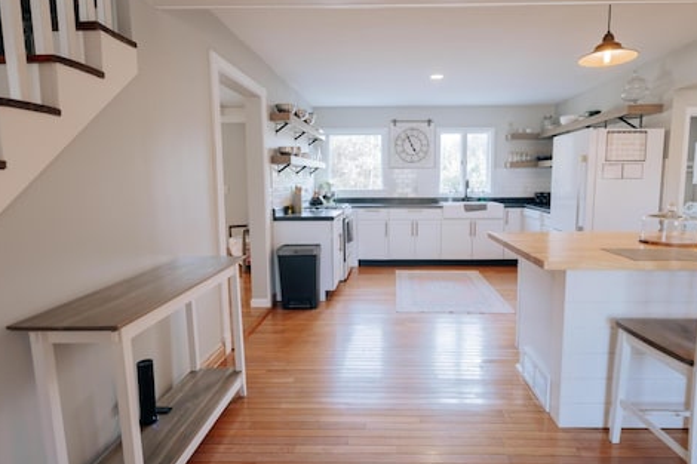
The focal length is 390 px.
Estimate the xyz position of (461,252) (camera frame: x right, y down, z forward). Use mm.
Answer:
(1668, 298, 5430)

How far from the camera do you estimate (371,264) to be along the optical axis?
5749 mm

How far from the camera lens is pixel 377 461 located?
1748mm

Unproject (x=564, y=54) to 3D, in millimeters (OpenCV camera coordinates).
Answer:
(1957, -1603, 3269)

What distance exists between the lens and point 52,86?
1.47m

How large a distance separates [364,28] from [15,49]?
2.11 meters

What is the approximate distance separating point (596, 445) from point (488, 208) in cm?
392

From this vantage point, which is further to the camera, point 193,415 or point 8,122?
point 193,415

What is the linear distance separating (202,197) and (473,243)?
395cm

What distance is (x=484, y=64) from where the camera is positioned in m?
3.63

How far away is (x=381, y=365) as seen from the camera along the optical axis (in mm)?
2632

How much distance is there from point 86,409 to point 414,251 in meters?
4.37

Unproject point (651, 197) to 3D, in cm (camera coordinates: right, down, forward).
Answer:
(290, -32, 340)

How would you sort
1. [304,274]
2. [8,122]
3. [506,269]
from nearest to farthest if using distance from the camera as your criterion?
[8,122] < [304,274] < [506,269]

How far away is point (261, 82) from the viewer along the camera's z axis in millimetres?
3659

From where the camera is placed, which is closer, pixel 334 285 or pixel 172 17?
pixel 172 17

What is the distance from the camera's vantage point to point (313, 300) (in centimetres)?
386

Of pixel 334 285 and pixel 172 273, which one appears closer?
pixel 172 273

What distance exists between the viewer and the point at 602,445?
175 centimetres

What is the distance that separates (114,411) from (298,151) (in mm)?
3006

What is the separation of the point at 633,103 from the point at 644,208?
1.02 meters

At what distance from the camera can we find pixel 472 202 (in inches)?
226

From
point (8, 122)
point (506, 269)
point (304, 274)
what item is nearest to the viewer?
point (8, 122)
